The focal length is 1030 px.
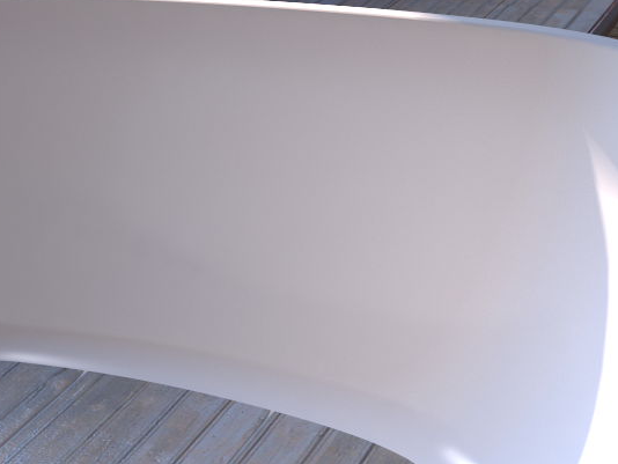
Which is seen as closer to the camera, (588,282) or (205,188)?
(588,282)

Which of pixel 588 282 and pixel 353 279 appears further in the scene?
pixel 353 279

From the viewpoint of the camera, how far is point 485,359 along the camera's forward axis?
1.63m

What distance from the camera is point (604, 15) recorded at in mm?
3624

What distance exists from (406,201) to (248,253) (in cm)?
33

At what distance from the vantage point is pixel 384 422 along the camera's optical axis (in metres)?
1.73

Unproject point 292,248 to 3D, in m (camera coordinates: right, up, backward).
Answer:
(-0.03, -0.03, -1.80)

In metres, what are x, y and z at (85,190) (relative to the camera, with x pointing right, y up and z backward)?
(-0.43, 0.08, -1.95)

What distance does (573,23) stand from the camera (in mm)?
3554

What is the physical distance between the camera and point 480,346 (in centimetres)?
164

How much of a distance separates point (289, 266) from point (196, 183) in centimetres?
23

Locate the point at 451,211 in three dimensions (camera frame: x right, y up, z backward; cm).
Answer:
(23, 3, -163)

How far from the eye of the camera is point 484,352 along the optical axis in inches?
64.2

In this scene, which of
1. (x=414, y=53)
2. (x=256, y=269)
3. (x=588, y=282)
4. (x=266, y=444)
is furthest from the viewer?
(x=256, y=269)

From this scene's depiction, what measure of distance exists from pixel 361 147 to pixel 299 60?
0.59ft

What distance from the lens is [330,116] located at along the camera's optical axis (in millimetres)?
1704

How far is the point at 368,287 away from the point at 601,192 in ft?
1.51

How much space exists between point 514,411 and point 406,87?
1.74 ft

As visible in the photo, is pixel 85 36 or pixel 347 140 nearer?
pixel 347 140

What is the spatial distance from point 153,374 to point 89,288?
0.22 m

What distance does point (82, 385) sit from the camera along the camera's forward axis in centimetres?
191

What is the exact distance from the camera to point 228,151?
1.81m

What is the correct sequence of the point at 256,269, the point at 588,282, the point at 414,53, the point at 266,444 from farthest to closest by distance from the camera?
the point at 256,269, the point at 266,444, the point at 414,53, the point at 588,282
